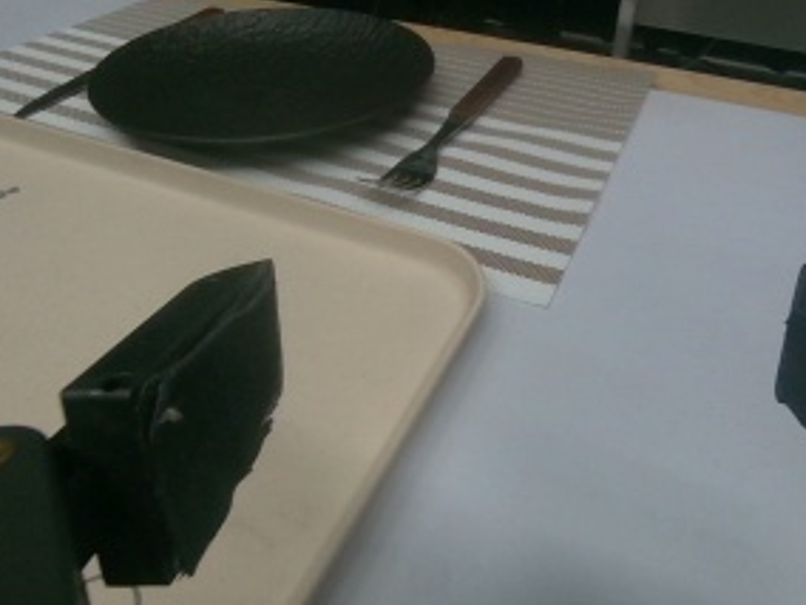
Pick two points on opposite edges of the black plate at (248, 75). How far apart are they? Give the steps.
Physical size ≈ 20.4 cm
Opposite edges: (88, 88), (434, 64)
Size in pixels = √((434 − 88)² + (88 − 64)²) = 347 px
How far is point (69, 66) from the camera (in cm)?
43.3
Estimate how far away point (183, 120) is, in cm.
35.3
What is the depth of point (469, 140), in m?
0.36
